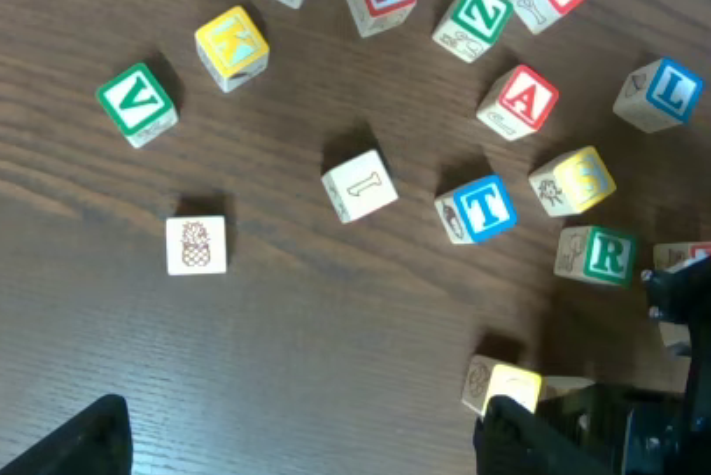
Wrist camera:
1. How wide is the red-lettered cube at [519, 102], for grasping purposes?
3.5 cm.
